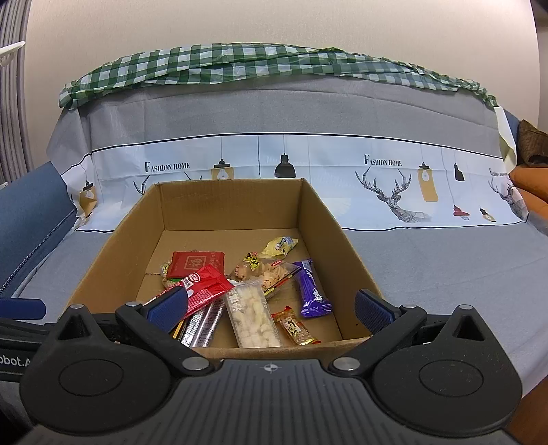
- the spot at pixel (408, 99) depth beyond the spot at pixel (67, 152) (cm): 13.8
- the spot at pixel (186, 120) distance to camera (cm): 61.4
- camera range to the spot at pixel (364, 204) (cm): 64.8
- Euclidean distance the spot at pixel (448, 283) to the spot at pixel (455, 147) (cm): 62.0
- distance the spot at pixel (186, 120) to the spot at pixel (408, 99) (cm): 68.5
